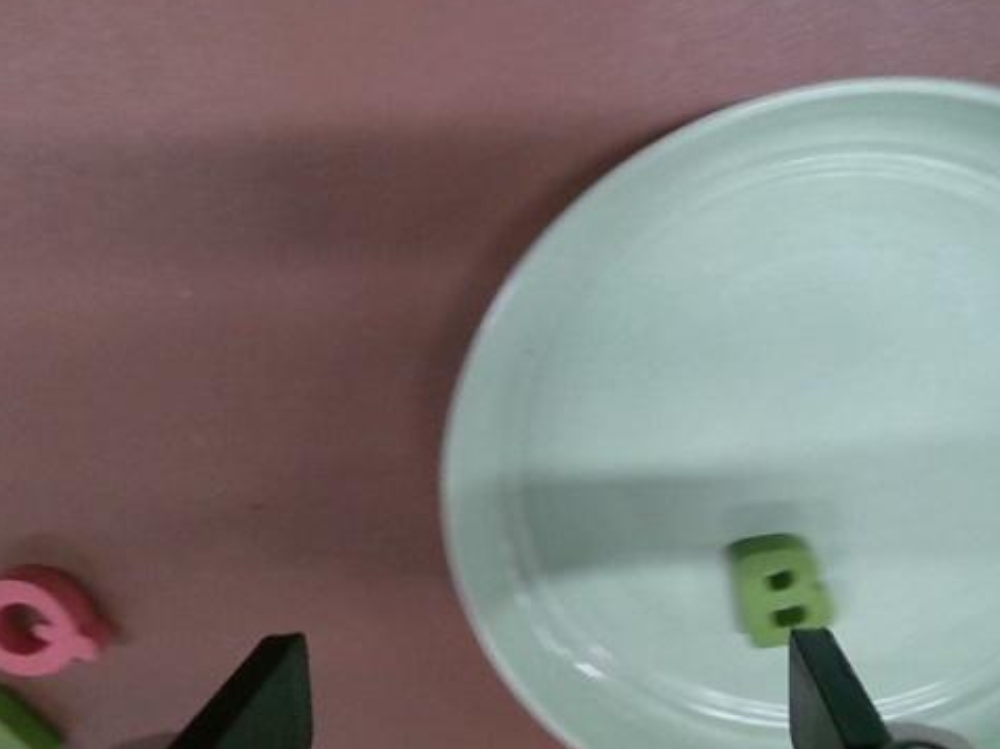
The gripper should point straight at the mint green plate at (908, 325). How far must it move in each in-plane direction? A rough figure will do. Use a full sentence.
To point right at the mint green plate at (908, 325), I need to shift 9 cm right and 6 cm up.

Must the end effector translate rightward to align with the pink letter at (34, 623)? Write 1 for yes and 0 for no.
0

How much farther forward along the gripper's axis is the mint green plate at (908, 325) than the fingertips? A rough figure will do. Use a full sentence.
Ignoring sideways offset, the mint green plate at (908, 325) is ahead of the fingertips along the approach axis by 5 cm.

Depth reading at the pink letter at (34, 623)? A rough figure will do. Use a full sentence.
Measured from the camera, the pink letter at (34, 623) is 24 cm away.

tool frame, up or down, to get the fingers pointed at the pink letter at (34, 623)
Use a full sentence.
To aim directly at the pink letter at (34, 623), the end effector must shift, in its own frame, down.

